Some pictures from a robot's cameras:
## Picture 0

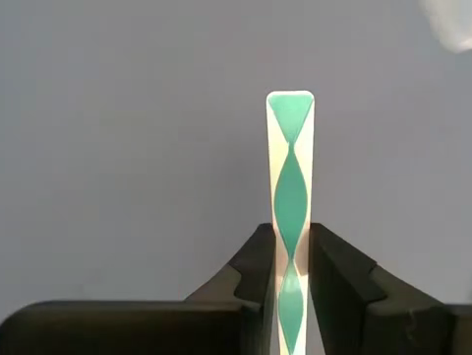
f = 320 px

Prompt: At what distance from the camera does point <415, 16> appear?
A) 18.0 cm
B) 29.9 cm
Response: A

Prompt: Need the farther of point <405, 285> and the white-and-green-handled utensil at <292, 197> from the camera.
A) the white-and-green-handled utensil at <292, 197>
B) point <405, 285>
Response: A

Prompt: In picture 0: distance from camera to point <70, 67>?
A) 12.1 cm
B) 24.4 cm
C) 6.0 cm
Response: A

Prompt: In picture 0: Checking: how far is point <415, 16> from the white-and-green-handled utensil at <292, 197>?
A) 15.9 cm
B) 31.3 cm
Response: A

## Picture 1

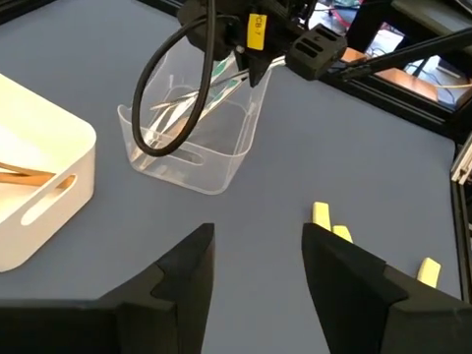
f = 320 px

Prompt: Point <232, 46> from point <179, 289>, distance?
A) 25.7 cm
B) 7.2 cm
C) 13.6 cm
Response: A

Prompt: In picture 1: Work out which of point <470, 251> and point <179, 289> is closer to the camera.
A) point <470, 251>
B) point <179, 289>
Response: B

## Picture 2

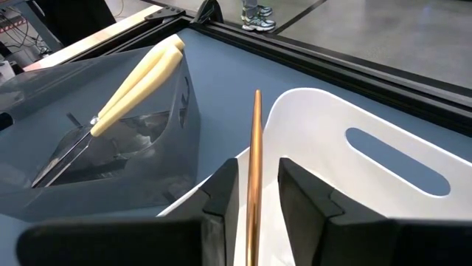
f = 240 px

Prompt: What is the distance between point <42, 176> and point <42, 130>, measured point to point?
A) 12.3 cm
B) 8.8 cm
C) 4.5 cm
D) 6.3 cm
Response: D

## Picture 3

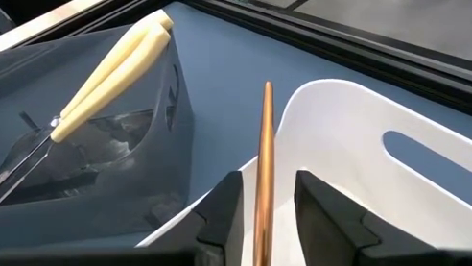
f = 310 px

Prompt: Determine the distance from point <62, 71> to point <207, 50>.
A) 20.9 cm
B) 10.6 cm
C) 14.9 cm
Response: C

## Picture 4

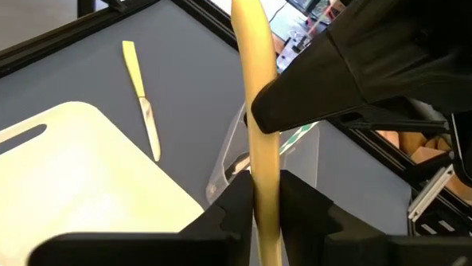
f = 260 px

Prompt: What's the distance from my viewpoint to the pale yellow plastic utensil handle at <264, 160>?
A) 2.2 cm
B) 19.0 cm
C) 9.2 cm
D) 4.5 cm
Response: C

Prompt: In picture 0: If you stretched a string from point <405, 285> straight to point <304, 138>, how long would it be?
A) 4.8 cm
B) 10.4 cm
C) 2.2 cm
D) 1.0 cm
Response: A

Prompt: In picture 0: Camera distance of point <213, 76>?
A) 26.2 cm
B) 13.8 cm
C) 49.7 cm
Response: B

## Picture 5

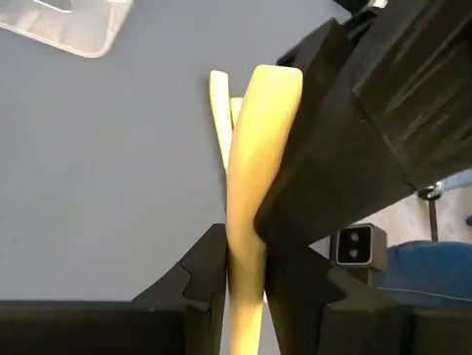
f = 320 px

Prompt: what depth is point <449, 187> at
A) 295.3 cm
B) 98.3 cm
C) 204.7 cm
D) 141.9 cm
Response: C

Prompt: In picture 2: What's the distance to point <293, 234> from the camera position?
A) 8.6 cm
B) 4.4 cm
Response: A

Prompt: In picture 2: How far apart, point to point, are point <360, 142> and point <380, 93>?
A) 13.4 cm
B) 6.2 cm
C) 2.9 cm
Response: B

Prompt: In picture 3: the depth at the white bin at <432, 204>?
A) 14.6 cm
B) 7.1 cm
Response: A

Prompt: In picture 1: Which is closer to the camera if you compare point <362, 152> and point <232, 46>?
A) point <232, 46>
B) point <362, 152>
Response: A

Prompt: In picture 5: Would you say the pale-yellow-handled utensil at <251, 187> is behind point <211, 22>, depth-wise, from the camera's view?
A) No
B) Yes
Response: A

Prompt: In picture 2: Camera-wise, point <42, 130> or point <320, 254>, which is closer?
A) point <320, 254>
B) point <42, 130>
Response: A

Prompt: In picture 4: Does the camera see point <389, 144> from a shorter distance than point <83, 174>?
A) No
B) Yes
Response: A

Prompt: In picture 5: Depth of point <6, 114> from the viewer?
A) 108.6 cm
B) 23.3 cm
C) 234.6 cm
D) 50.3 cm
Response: B

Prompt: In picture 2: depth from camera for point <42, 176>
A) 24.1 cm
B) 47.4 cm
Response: A

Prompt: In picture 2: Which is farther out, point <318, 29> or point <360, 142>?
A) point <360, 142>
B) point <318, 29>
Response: B

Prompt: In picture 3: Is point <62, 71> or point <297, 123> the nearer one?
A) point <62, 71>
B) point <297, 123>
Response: B

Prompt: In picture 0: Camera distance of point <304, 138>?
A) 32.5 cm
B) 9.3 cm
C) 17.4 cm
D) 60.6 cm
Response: B

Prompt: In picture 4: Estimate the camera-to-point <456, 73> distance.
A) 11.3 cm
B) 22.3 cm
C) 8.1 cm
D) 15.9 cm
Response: C

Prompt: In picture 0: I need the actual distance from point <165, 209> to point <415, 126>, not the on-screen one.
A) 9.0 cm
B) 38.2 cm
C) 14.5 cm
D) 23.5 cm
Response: C

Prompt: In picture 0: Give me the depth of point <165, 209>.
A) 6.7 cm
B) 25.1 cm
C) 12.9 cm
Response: C

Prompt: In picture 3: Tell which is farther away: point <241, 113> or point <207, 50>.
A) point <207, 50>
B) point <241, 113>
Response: A

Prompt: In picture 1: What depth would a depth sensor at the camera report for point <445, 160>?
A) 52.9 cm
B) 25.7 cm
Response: A

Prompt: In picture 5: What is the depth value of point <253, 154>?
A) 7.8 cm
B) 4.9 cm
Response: A

